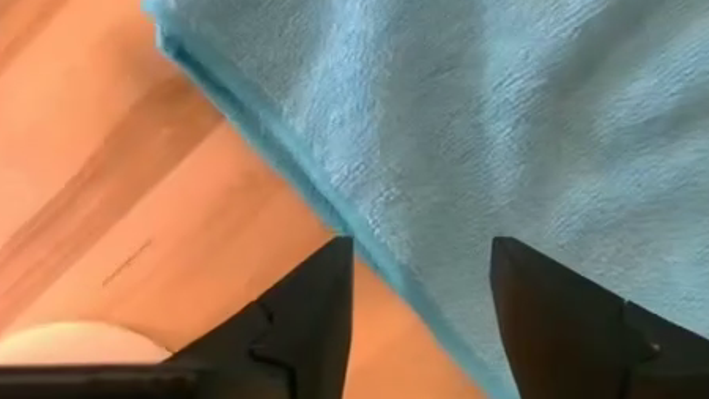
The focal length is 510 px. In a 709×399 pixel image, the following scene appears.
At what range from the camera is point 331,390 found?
0.269 ft

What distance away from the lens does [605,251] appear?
0.151 meters

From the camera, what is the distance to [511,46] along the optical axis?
0.456 ft

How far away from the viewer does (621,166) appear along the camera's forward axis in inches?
5.67

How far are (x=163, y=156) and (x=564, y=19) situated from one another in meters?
0.123

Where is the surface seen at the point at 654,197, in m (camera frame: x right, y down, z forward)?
(0.089, 0.000, 0.145)

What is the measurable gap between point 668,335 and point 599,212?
0.091 metres

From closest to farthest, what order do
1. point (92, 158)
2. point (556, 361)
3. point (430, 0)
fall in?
point (556, 361), point (430, 0), point (92, 158)

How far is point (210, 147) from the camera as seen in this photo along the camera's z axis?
0.154 meters

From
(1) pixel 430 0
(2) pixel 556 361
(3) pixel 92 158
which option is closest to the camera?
(2) pixel 556 361

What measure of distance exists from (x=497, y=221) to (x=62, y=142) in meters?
0.134

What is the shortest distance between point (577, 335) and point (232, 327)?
0.152 feet

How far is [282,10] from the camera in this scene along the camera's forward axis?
0.143 meters

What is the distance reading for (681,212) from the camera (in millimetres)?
145

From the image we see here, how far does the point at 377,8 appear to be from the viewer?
14.0 centimetres

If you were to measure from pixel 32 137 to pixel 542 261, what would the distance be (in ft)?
0.496

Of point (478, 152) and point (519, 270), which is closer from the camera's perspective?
point (519, 270)

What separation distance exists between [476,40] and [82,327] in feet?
0.502

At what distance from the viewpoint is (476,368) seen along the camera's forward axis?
16.4 cm

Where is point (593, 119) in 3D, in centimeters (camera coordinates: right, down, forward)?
(6.9, -2.3, 14.2)

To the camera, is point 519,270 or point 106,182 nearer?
point 519,270

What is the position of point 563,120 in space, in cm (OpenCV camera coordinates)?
(6.0, -2.3, 14.3)
